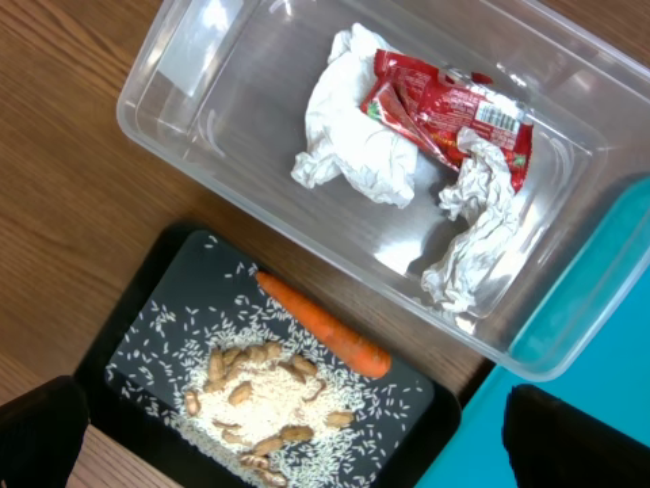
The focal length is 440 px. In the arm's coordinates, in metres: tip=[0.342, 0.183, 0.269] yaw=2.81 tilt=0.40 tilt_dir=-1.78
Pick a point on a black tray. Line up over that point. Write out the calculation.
Black tray: pixel (191, 250)
Spot straight below the gripper: (312, 267)
Offset right in the image: about -0.103 m
Offset up in the image: about 0.013 m
Image right, in the arm's axes = (cos(yaw), sin(yaw)) = (cos(2.81), sin(2.81)) = (-0.946, 0.326)
Image up, in the arm's axes = (-sin(yaw), cos(yaw)) = (-0.326, -0.946)
Move = offset right * image right + offset up * image up = -0.103 * (-0.946, 0.326) + 0.013 * (-0.326, -0.946) = (0.093, -0.046) m
Target = tip + move = (0.342, 0.183) + (0.093, -0.046) = (0.435, 0.137) m
Length of the move = sqrt(0.093^2 + (-0.046)^2) = 0.104 m
Lined up already (within 0.02 m)? 0.104 >= 0.02, so no
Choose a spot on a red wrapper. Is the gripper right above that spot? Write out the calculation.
Red wrapper: pixel (425, 100)
Spot straight below the gripper: (312, 267)
Offset right in the image: about 0.079 m
Offset up in the image: about 0.123 m
Image right, in the arm's axes = (cos(yaw), sin(yaw)) = (cos(2.81), sin(2.81)) = (-0.946, 0.326)
Image up, in the arm's axes = (-sin(yaw), cos(yaw)) = (-0.326, -0.946)
Move = offset right * image right + offset up * image up = 0.079 * (-0.946, 0.326) + 0.123 * (-0.326, -0.946) = (-0.115, -0.091) m
Target = tip + move = (0.342, 0.183) + (-0.115, -0.091) = (0.227, 0.092) m
Length of the move = sqrt((-0.115)^2 + (-0.091)^2) = 0.147 m
Lined up (within 0.02 m)? 0.147 >= 0.02, so no
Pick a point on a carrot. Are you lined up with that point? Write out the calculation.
Carrot: pixel (359, 353)
Spot straight below the gripper: (312, 267)
Offset right in the image: about 0.038 m
Offset up in the image: about -0.064 m
Image right, in the arm's axes = (cos(yaw), sin(yaw)) = (cos(2.81), sin(2.81)) = (-0.946, 0.326)
Image up, in the arm's axes = (-sin(yaw), cos(yaw)) = (-0.326, -0.946)
Move = offset right * image right + offset up * image up = 0.038 * (-0.946, 0.326) + (-0.064) * (-0.326, -0.946) = (-0.015, 0.073) m
Target = tip + move = (0.342, 0.183) + (-0.015, 0.073) = (0.327, 0.256) m
Length of the move = sqrt((-0.015)^2 + 0.073^2) = 0.075 m
Lined up (within 0.02 m)? 0.075 >= 0.02, so no
